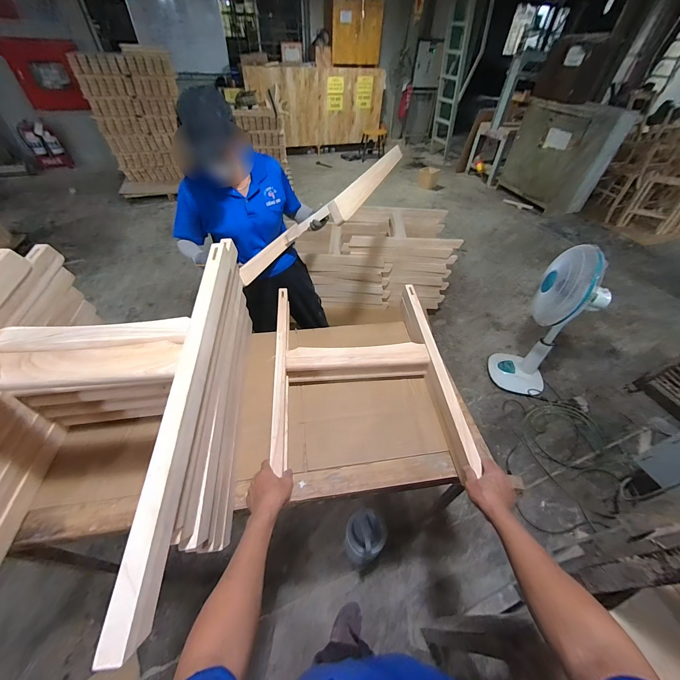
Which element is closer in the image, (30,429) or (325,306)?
(30,429)

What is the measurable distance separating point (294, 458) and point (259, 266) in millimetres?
770

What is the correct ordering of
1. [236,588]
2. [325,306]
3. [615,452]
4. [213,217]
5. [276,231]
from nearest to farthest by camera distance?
[236,588] → [213,217] → [276,231] → [615,452] → [325,306]

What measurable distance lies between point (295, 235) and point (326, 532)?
1.33 m

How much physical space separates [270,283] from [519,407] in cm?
167.0

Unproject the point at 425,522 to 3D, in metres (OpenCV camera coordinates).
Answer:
(0.381, 0.813, 1.299)

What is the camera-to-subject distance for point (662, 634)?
521 millimetres

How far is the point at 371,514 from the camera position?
3.632 ft

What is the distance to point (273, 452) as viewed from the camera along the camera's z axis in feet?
2.27

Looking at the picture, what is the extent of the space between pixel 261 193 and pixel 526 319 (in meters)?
2.34

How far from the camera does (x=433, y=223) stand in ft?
7.67

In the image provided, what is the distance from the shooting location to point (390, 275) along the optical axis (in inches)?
81.75

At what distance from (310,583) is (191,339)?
1225mm

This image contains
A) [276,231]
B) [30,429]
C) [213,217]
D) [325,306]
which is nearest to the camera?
[30,429]

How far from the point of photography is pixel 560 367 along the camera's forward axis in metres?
2.07

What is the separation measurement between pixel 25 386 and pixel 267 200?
0.94 metres

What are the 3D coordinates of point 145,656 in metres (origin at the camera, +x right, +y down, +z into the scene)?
(-0.709, 1.156, 1.064)

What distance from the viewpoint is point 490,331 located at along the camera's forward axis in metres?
2.26

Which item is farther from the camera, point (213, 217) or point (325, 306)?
point (325, 306)

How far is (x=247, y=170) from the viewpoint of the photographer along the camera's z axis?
42.46 inches

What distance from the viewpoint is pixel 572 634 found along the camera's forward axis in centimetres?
36.2

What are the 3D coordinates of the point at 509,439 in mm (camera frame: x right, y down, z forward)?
(1014, 597, 1747)
